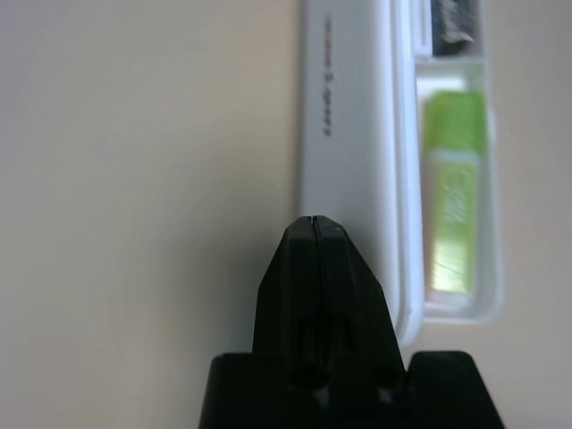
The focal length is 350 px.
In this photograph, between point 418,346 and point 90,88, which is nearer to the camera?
point 418,346

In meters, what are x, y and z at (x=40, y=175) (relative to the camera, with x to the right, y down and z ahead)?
(-0.148, -0.025, 0.212)

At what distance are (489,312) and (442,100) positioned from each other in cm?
11.4

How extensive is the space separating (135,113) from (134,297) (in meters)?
0.109

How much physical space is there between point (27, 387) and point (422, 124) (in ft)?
0.844

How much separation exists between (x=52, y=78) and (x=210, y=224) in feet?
0.477

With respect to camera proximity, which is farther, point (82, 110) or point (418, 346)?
point (82, 110)

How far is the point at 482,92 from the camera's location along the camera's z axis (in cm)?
19.3

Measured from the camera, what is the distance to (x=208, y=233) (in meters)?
0.195

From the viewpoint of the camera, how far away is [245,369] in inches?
2.40

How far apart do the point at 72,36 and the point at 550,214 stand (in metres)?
0.303

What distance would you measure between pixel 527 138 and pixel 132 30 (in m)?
0.244

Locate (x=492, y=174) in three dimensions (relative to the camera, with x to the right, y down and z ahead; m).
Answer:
(0.111, -0.022, 0.187)

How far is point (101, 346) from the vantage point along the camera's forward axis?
190 millimetres

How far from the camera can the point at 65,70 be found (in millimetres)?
225

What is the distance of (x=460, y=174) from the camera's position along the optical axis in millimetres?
186

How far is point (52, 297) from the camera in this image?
0.198 metres

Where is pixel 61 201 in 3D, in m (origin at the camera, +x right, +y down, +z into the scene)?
(-0.133, -0.009, 0.208)

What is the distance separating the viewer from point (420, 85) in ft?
0.649

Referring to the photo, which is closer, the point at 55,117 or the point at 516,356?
the point at 516,356

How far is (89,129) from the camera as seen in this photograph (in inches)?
8.46
